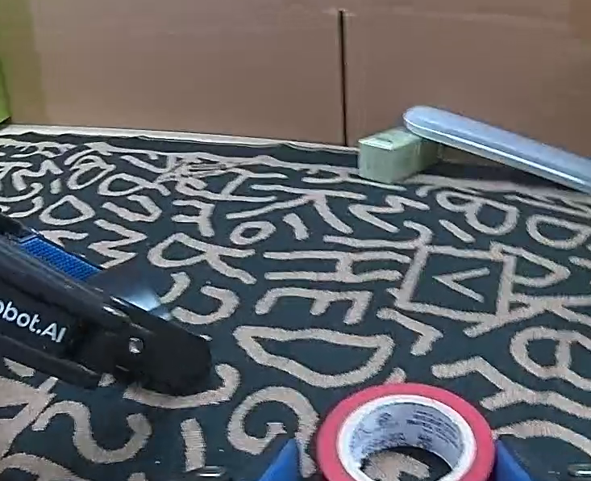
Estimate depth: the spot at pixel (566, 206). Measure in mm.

301 millimeters

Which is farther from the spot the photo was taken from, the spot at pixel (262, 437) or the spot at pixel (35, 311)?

the spot at pixel (262, 437)

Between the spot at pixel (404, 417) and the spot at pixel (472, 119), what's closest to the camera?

the spot at pixel (404, 417)

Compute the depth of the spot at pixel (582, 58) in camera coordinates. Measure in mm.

314 millimeters

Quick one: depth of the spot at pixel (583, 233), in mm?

273 millimeters

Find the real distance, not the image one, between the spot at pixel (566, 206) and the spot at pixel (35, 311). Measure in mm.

273 millimeters

